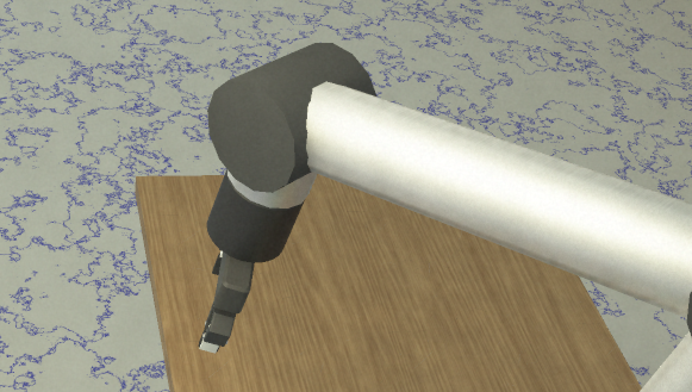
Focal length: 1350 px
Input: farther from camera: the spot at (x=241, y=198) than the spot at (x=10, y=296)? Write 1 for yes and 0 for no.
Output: 0
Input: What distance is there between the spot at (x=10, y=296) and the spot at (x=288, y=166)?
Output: roughly 1.89 m
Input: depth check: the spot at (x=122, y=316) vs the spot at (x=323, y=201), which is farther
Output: The spot at (x=122, y=316) is the more distant one.
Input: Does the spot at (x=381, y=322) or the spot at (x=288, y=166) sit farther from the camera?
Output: My answer is the spot at (x=381, y=322).
